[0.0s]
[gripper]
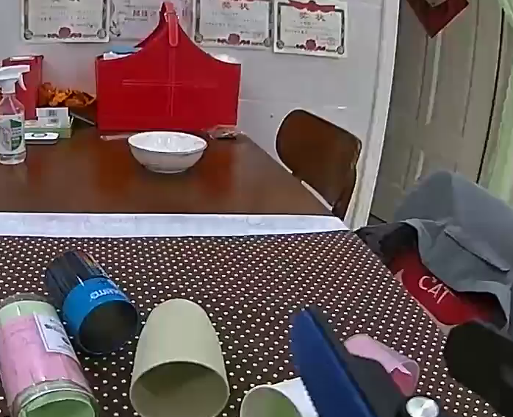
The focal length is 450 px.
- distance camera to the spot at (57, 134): 106 centimeters
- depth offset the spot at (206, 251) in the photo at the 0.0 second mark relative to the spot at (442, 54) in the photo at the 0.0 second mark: -157 centimeters
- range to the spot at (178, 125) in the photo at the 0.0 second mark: 125 centimeters
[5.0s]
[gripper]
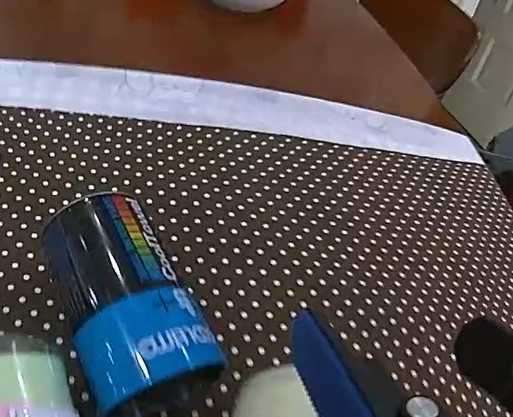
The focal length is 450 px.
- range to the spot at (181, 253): 29 centimeters
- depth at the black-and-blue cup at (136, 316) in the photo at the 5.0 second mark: 19 centimeters
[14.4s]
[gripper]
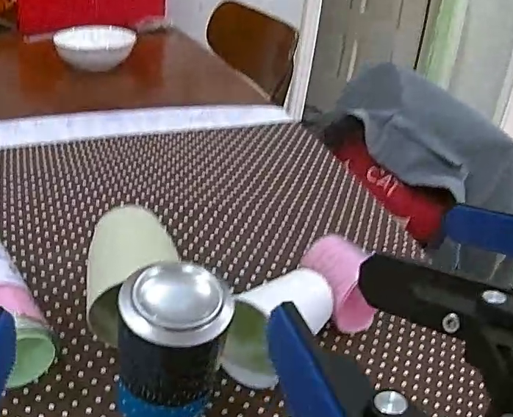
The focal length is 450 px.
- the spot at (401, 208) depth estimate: 79 centimeters
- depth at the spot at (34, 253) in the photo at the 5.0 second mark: 26 centimeters
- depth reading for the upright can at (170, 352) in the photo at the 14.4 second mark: 22 centimeters
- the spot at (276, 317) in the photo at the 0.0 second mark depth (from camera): 51 centimeters
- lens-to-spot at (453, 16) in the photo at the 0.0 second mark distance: 208 centimeters
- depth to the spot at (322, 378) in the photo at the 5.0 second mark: 10 centimeters
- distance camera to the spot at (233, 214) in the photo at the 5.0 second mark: 33 centimeters
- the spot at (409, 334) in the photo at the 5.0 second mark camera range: 30 centimeters
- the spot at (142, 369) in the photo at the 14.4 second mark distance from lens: 23 centimeters
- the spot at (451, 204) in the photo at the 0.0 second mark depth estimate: 85 centimeters
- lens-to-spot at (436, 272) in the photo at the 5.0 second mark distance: 36 centimeters
